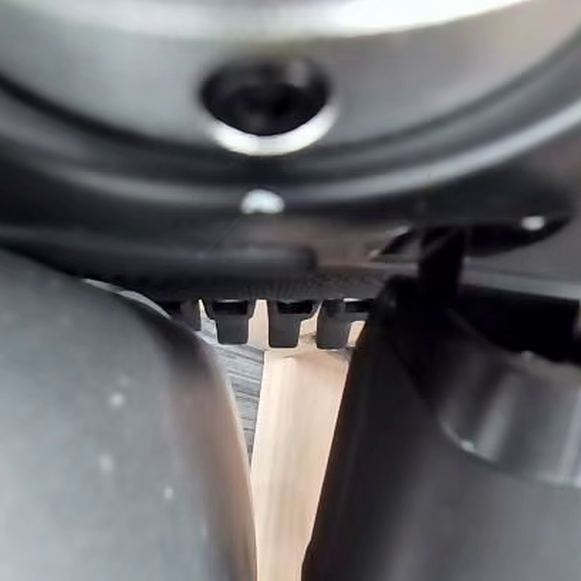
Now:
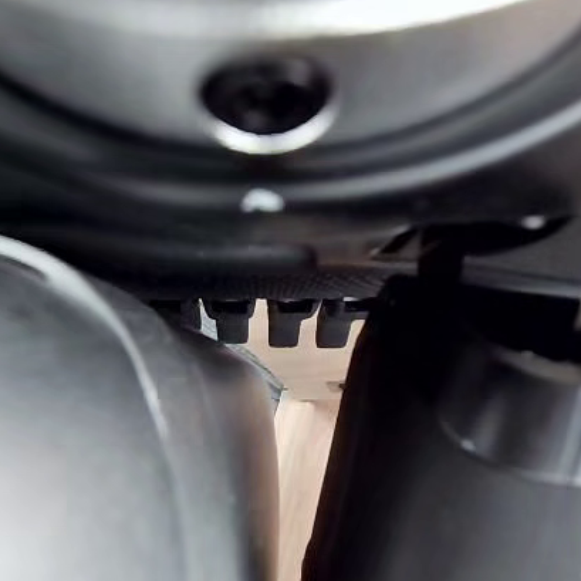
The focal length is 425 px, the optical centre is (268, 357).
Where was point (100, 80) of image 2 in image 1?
moved
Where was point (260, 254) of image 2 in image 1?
on the gripper
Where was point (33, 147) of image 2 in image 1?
on the gripper
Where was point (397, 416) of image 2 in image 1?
on the gripper
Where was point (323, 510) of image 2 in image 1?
on the gripper
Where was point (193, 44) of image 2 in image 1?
moved
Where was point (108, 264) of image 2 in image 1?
on the gripper
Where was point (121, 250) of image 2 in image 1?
on the gripper
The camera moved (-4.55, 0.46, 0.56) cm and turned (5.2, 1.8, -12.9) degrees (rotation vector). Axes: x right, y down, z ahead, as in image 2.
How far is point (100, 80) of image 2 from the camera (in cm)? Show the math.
In image 1: it moved, so can't triangulate
Depth: about 4.2 cm
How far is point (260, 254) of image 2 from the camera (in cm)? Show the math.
In image 1: it moves with the camera, so can't triangulate
Depth: about 5.9 cm
